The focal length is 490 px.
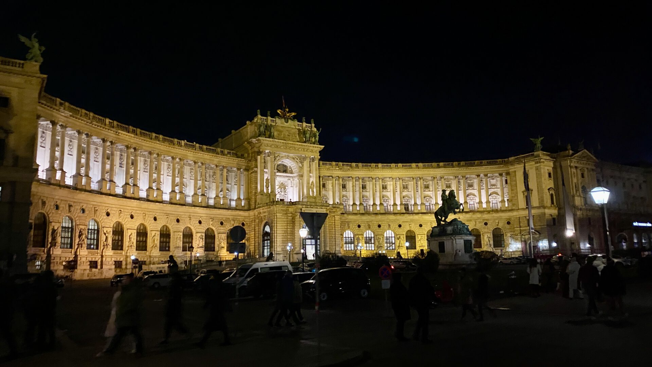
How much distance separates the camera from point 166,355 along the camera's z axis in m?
12.1

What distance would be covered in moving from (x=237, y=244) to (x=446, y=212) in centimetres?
2770

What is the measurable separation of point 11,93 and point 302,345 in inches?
1469

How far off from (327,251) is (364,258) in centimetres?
630

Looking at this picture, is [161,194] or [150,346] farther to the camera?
[161,194]

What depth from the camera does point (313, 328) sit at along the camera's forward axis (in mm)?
16656

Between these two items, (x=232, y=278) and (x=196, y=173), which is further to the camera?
(x=196, y=173)

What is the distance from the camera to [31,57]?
136 ft

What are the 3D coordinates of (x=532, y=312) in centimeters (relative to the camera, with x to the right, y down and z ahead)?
(813, 506, 1909)

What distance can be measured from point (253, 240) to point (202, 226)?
811 centimetres

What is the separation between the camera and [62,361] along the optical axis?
11570 mm

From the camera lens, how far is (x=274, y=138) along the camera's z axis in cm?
7344

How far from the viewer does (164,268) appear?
58219 mm

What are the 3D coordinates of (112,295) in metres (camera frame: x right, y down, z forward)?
(-14.07, 7.34, 31.92)

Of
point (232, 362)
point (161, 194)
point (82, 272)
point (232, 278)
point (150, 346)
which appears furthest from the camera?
point (161, 194)

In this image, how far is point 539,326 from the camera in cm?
1534

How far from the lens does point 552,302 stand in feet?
70.8

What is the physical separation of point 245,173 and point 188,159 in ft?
31.6

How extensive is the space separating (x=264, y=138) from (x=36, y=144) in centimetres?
3191

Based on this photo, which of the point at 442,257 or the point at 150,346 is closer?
the point at 150,346

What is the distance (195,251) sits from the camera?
6644 centimetres

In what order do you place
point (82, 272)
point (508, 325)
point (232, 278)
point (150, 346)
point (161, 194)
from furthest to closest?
point (161, 194) → point (82, 272) → point (232, 278) → point (508, 325) → point (150, 346)

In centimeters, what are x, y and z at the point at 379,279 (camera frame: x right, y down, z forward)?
(418, 744, 3762)
